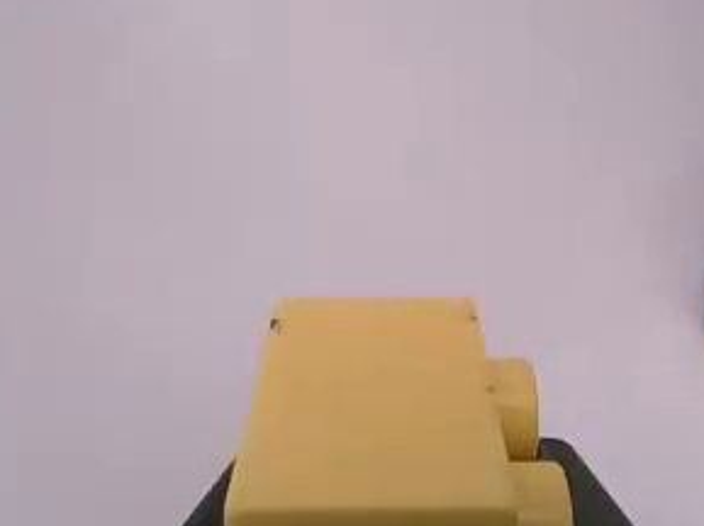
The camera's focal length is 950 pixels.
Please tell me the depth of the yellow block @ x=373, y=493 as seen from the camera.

approx. 6.2 centimetres

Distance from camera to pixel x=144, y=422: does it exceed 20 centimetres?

yes

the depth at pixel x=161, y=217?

approx. 34.1 centimetres

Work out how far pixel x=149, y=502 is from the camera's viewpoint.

approx. 31.8 centimetres

